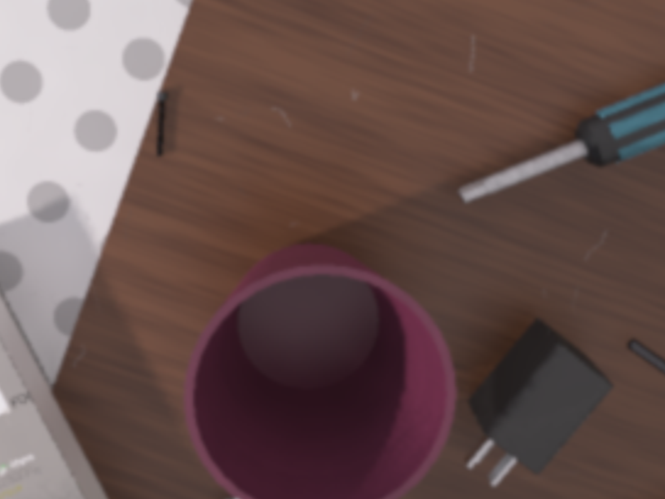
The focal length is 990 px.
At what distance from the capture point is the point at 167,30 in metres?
0.382

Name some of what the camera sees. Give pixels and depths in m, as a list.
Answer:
- plug [536,399]: 0.392 m
- bolt [160,133]: 0.387 m
- cup [319,390]: 0.417 m
- screwdriver [646,121]: 0.382 m

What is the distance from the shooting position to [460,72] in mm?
393

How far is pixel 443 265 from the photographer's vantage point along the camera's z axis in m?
0.414

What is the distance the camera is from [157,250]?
40.3 centimetres

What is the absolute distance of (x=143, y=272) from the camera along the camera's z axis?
0.405 meters

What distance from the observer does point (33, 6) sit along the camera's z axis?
14.77 inches

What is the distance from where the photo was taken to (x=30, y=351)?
0.410 m

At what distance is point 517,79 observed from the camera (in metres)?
0.396
